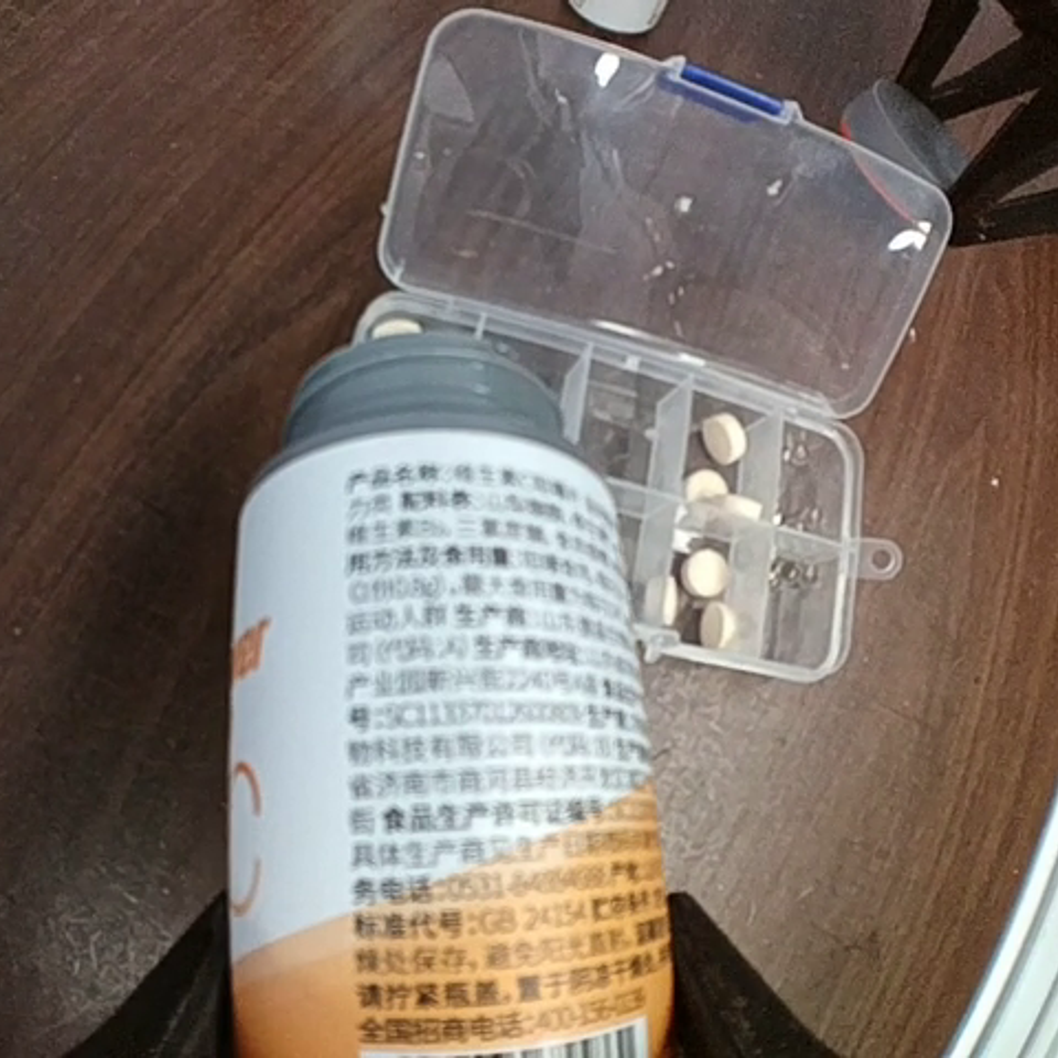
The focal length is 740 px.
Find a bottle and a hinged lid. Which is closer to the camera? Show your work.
Bottle: pixel (444, 880), depth ≈ 6.2 cm
Hinged lid: pixel (596, 186), depth ≈ 14.4 cm
Comparison: 6.2 < 14.4
Closer to the camera: bottle
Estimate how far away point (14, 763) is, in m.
0.146
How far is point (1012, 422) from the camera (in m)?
0.201
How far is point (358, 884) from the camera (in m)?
0.063
